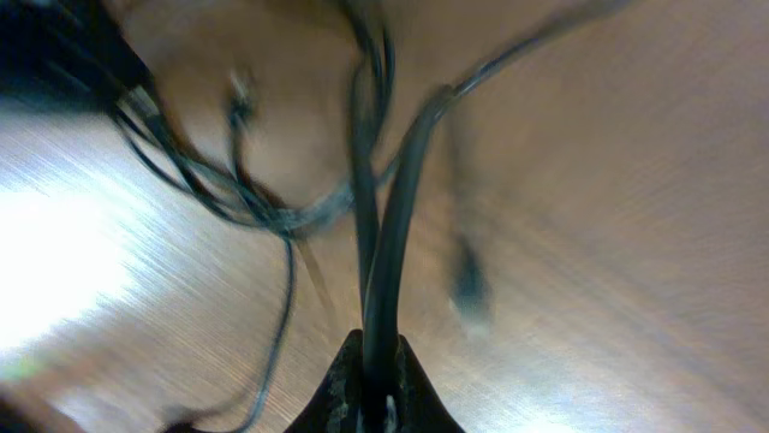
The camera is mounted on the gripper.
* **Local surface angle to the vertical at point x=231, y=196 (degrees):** 90
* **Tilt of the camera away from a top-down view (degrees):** 9
